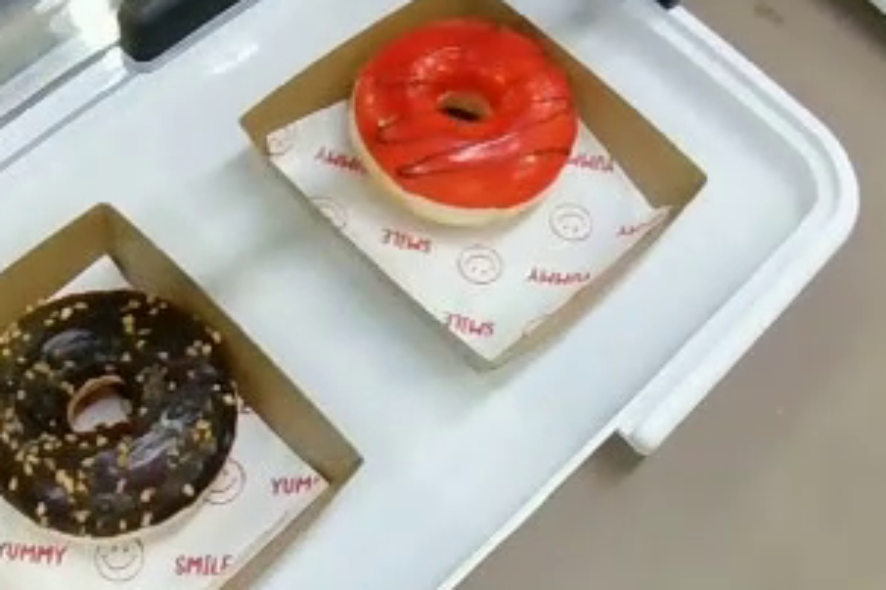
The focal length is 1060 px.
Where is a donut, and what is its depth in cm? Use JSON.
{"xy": [107, 479], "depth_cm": 34.5}
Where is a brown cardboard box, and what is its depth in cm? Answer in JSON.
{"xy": [101, 230], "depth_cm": 39.5}
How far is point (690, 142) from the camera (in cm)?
43.8
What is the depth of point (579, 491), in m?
0.393
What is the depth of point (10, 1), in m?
0.245
